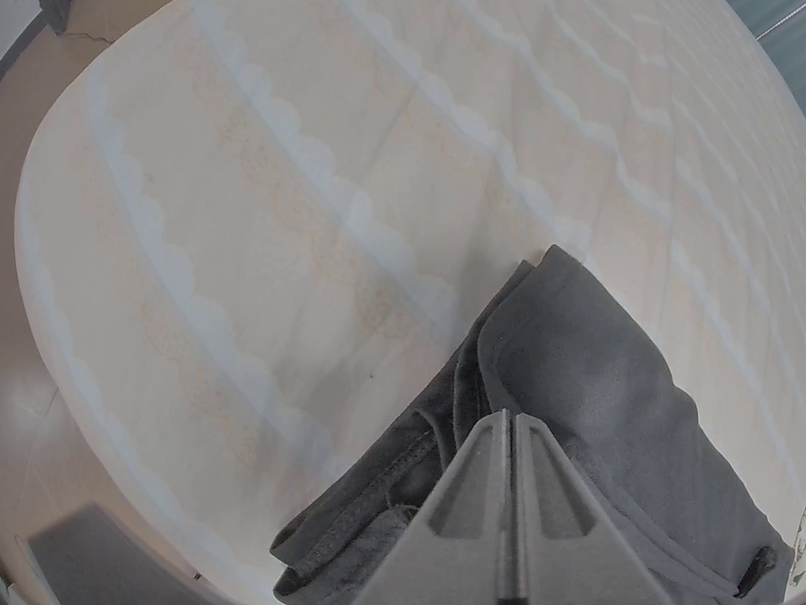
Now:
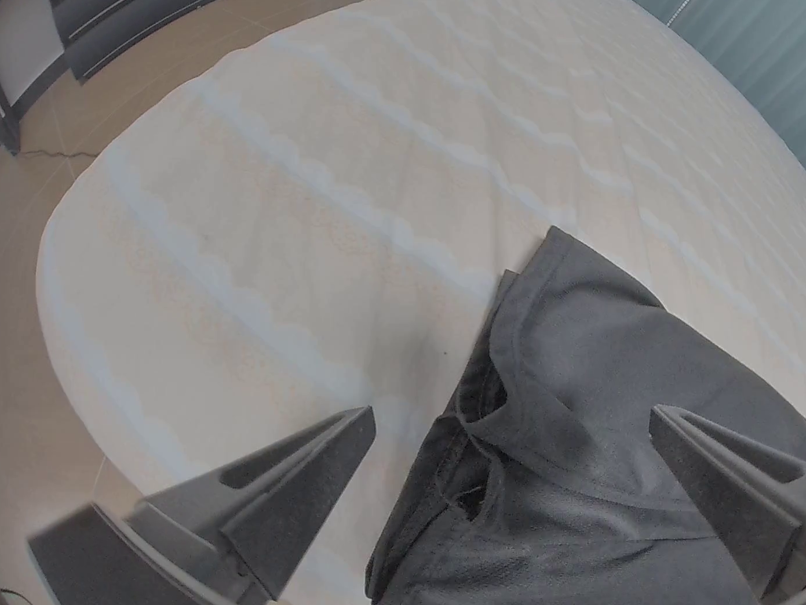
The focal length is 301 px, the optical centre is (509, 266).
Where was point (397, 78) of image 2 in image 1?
[420, 15]
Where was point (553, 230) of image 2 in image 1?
[554, 250]
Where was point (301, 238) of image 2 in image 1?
[242, 197]
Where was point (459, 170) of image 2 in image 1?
[458, 145]
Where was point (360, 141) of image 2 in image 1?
[346, 85]
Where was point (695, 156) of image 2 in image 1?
[752, 192]
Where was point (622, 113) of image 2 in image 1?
[684, 119]
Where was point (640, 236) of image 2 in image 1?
[661, 277]
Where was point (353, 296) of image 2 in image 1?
[280, 282]
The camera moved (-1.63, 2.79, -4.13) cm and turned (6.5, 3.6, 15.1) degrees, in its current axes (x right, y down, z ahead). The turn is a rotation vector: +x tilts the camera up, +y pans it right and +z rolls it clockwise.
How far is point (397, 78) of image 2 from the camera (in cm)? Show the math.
In image 1: (420, 15)
Lens distortion: too large to triangulate
Depth by eye ≈ 20.9 cm
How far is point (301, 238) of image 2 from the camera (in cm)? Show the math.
In image 1: (242, 197)
Lens distortion: too large to triangulate
Depth by eye ≈ 13.6 cm
